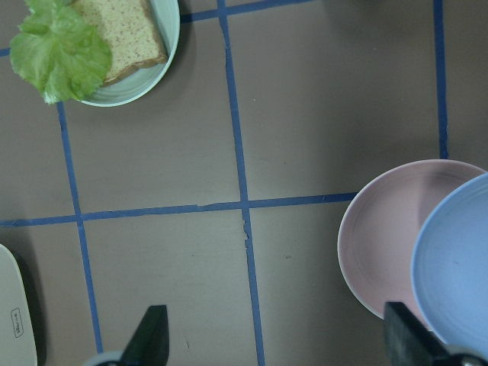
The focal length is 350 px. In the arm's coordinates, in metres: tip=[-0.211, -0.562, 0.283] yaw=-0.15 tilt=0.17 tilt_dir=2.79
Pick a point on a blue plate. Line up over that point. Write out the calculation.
Blue plate: at (450, 258)
Where the gripper would land: (296, 210)
Gap right in the picture ≈ 0.163 m
Gap up in the picture ≈ -0.042 m
Picture right, in the arm's axes = (cos(yaw), sin(yaw)) = (cos(-0.15), sin(-0.15)) = (0.989, -0.149)
Picture up, in the arm's axes = (-sin(yaw), cos(yaw)) = (0.149, 0.989)
Move = gap right * picture right + gap up * picture up = 0.163 * (0.989, -0.149) + (-0.042) * (0.149, 0.989) = (0.155, -0.066) m
Goal = tip + move = (-0.211, -0.562) + (0.155, -0.066) = (-0.056, -0.628) m
Distance to move = sqrt(0.155^2 + (-0.066)^2) = 0.168 m
Lined up before moving (within 0.02 m)? 0.168 >= 0.02, so no
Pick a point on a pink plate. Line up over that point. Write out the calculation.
Pink plate: at (383, 219)
Where the gripper would land: (296, 210)
Gap right in the picture ≈ 0.104 m
Gap up in the picture ≈ -0.008 m
Picture right, in the arm's axes = (cos(yaw), sin(yaw)) = (cos(-0.15), sin(-0.15)) = (0.989, -0.149)
Picture up, in the arm's axes = (-sin(yaw), cos(yaw)) = (0.149, 0.989)
Move = gap right * picture right + gap up * picture up = 0.104 * (0.989, -0.149) + (-0.008) * (0.149, 0.989) = (0.102, -0.023) m
Goal = tip + move = (-0.211, -0.562) + (0.102, -0.023) = (-0.109, -0.585) m
Distance to move = sqrt(0.102^2 + (-0.023)^2) = 0.105 m
Lined up before moving (within 0.02 m)? 0.105 >= 0.02, so no
